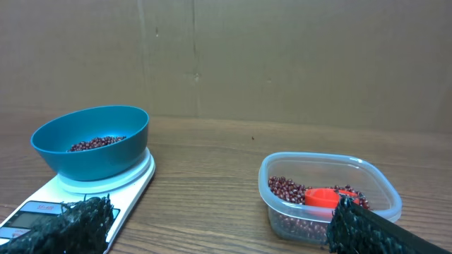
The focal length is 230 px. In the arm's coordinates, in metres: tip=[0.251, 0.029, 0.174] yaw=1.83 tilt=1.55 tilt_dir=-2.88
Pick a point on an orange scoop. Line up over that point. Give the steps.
Orange scoop: pixel (322, 197)
Where the gripper would land: below the image
Offset right in the image: about 0.124 m
Offset up in the image: about 0.153 m
Image right, in the arm's axes = (cos(yaw), sin(yaw)) = (cos(1.83), sin(1.83)) = (-0.256, 0.967)
Image up, in the arm's axes = (-sin(yaw), cos(yaw)) = (-0.967, -0.256)
Move = offset right * image right + offset up * image up = 0.124 * (-0.256, 0.967) + 0.153 * (-0.967, -0.256) = (-0.180, 0.081) m
Goal = tip + move = (0.251, 0.029) + (-0.180, 0.081) = (0.071, 0.110) m
Length of the move = sqrt((-0.180)^2 + 0.081^2) = 0.197 m
Lined up before the move (within 0.02 m)? 0.197 >= 0.02, so no
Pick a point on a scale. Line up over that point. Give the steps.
Scale: pixel (63, 190)
Where the gripper would land: below the image
Offset right in the image: about -0.241 m
Offset up in the image: about 0.192 m
Image right, in the arm's axes = (cos(yaw), sin(yaw)) = (cos(1.83), sin(1.83)) = (-0.256, 0.967)
Image up, in the arm's axes = (-sin(yaw), cos(yaw)) = (-0.967, -0.256)
Move = offset right * image right + offset up * image up = -0.241 * (-0.256, 0.967) + 0.192 * (-0.967, -0.256) = (-0.124, -0.282) m
Goal = tip + move = (0.251, 0.029) + (-0.124, -0.282) = (0.127, -0.253) m
Length of the move = sqrt((-0.124)^2 + (-0.282)^2) = 0.308 m
Lined up before the move (within 0.02 m)? 0.308 >= 0.02, so no
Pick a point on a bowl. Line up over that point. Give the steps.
Bowl: pixel (88, 165)
Where the gripper would land: below the image
Offset right in the image: about -0.184 m
Offset up in the image: about 0.182 m
Image right, in the arm's axes = (cos(yaw), sin(yaw)) = (cos(1.83), sin(1.83)) = (-0.256, 0.967)
Image up, in the arm's axes = (-sin(yaw), cos(yaw)) = (-0.967, -0.256)
Move = offset right * image right + offset up * image up = -0.184 * (-0.256, 0.967) + 0.182 * (-0.967, -0.256) = (-0.129, -0.225) m
Goal = tip + move = (0.251, 0.029) + (-0.129, -0.225) = (0.122, -0.196) m
Length of the move = sqrt((-0.129)^2 + (-0.225)^2) = 0.259 m
Lined up before the move (within 0.02 m)? 0.259 >= 0.02, so no
